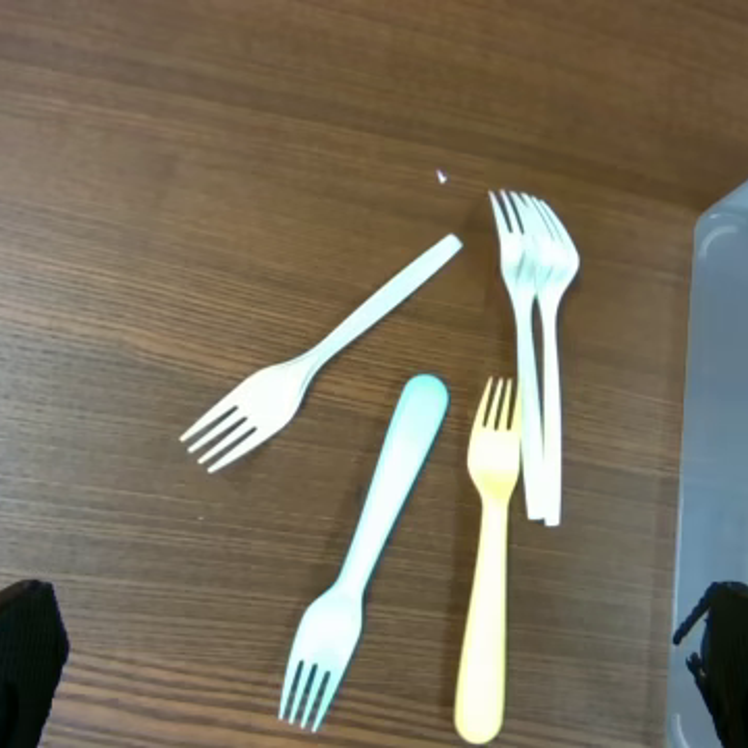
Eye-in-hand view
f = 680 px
To bring the white fork at pixel <248, 416> toward the yellow fork at pixel <493, 447>, should the gripper drag it rightward in the image?
=> yes
Taking max over x of the image's centre point and the yellow fork at pixel <493, 447>, which would be picked, the object or the centre?
=> the object
